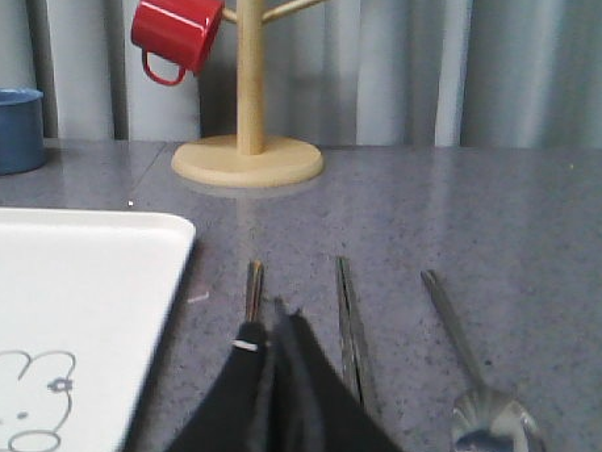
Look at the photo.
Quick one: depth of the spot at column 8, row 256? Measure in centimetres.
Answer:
41.8 cm
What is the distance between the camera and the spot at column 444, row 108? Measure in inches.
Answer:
27.5 in
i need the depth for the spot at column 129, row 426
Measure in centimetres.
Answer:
26.1 cm
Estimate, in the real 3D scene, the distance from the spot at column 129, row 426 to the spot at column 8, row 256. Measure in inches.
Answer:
8.2 in
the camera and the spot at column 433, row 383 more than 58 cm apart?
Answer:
No
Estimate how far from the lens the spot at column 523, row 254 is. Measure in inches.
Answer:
18.0 in
